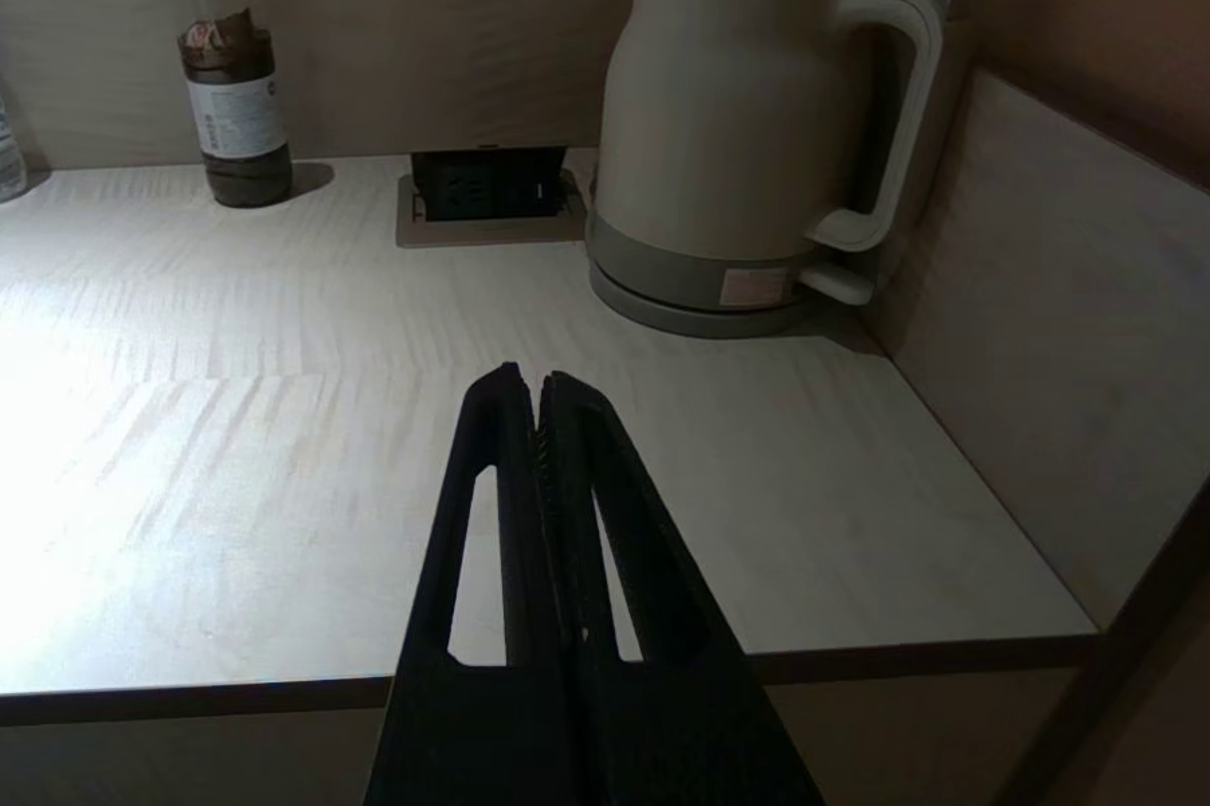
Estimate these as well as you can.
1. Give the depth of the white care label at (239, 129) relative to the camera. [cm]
The white care label at (239, 129) sits about 61.6 cm away.
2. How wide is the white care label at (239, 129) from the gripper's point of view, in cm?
The white care label at (239, 129): about 5.9 cm.
